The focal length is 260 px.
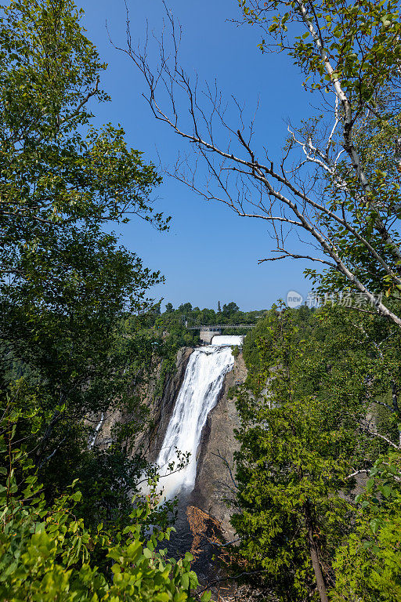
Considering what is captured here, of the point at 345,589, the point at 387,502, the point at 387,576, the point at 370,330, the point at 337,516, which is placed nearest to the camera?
the point at 387,576

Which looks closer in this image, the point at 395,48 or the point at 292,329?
the point at 395,48

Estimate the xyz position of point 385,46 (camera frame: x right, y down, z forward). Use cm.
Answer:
(235, -323, 321)

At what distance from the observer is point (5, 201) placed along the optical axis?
419cm

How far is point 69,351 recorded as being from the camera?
5885mm

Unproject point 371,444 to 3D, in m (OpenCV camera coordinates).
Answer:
(6.54, 5.47, 9.77)

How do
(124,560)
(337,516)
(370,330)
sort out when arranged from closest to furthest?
(124,560) < (337,516) < (370,330)

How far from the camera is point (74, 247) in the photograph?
5.34 m

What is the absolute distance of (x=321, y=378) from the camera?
12.7 m

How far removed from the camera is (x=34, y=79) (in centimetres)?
486

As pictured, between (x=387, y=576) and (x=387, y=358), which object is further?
(x=387, y=358)

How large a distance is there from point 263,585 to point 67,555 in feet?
24.1

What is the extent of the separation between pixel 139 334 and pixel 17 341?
115 inches

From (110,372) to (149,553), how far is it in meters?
5.66

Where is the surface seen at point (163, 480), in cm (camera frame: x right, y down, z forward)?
(-400, 1932, 2761)

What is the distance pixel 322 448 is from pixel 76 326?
682cm

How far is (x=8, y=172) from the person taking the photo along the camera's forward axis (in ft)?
13.8

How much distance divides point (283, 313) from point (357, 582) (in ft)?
16.8

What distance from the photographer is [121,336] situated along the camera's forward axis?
7.54m

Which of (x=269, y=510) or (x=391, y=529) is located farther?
(x=269, y=510)

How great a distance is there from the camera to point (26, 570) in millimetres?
1325

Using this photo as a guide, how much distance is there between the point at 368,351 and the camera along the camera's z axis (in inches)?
482

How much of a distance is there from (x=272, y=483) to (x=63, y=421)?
18.6 feet
